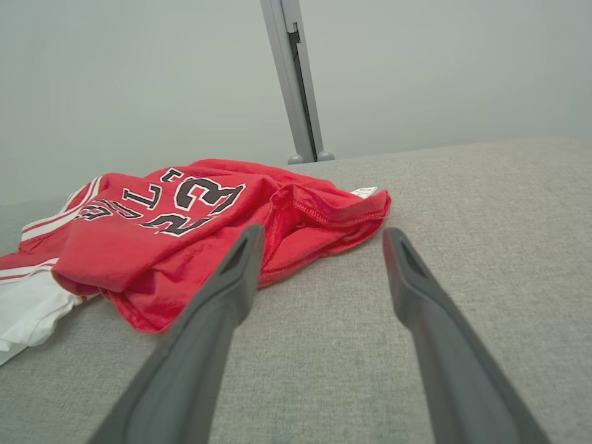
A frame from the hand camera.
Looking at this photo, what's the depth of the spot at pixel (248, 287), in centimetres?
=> 9.0 centimetres
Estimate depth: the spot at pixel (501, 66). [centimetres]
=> 50.9 centimetres
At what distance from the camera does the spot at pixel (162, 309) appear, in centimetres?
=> 20.4 centimetres
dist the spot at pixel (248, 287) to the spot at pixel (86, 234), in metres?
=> 0.189 metres
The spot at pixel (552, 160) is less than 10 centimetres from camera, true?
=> nope
